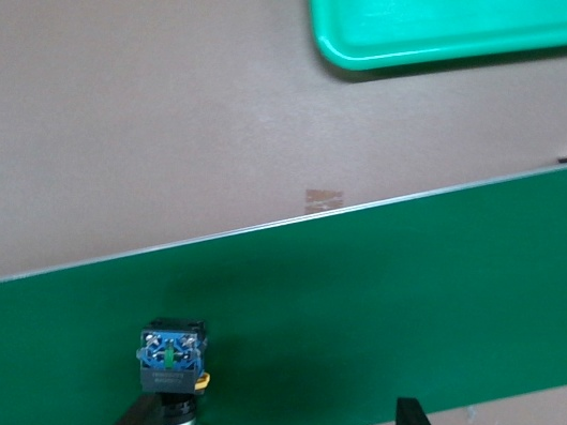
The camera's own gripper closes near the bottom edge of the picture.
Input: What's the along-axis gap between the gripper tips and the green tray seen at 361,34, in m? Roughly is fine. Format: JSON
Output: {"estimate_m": 0.16}
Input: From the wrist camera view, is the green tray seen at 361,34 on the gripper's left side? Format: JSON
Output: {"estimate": false}
